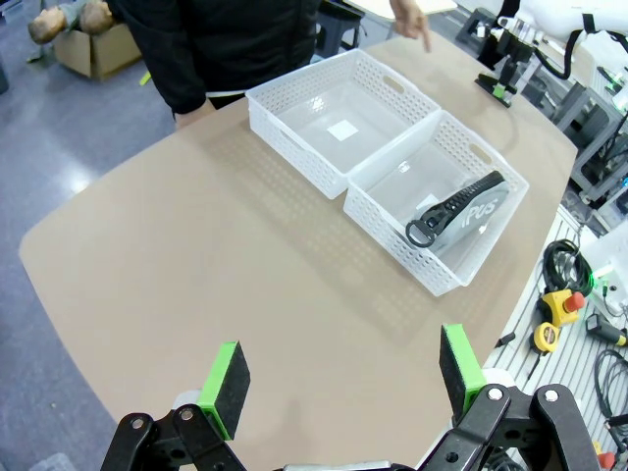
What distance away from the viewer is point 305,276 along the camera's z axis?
47.2 cm

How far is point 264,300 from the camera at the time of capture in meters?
0.444

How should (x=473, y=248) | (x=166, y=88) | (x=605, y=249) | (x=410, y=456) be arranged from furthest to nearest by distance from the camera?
(x=605, y=249) → (x=166, y=88) → (x=473, y=248) → (x=410, y=456)

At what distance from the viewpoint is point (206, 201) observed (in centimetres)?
49.5

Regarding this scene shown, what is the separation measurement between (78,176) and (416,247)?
170.7 centimetres

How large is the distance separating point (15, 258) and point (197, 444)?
1741mm

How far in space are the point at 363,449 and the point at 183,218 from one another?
38.6 centimetres

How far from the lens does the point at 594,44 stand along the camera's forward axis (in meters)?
1.981

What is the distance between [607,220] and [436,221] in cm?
267.0

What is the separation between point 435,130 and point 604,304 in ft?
2.113

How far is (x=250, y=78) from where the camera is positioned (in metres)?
0.687

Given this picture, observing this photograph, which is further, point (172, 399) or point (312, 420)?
point (312, 420)

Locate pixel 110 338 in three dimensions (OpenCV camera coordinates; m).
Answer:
(-0.251, 0.118, 0.375)

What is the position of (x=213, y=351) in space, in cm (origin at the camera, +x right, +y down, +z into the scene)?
(-12.2, 13.2, 39.9)

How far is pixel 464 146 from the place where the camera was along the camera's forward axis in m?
0.610

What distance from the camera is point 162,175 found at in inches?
19.70

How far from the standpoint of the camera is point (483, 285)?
526mm

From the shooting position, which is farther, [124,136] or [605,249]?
[124,136]

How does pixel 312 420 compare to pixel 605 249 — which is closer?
pixel 312 420

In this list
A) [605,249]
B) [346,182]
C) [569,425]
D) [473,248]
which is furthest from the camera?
[605,249]

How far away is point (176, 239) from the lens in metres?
0.457

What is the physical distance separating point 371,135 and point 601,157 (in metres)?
2.597

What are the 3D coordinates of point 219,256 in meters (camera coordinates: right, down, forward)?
(-0.127, 0.020, 0.459)
